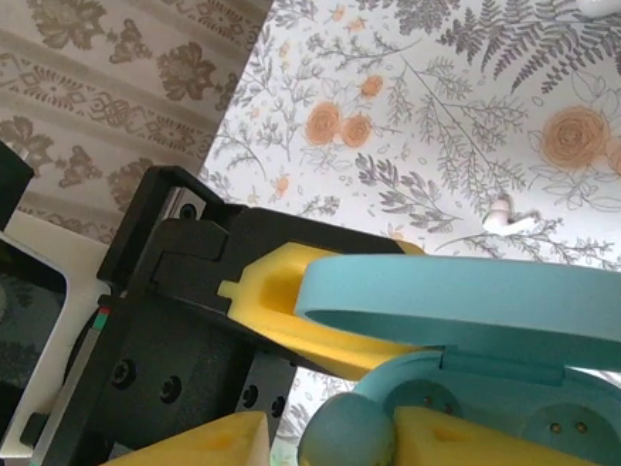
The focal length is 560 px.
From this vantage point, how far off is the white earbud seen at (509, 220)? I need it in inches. ~14.0 inches.
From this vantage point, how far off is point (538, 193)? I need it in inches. ~13.6 inches.
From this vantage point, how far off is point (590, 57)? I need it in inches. ~13.3 inches.
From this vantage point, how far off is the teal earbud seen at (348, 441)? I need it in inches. ~3.3 inches.
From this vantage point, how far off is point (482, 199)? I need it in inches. ~14.6 inches.
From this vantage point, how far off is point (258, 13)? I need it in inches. ~25.6 inches.
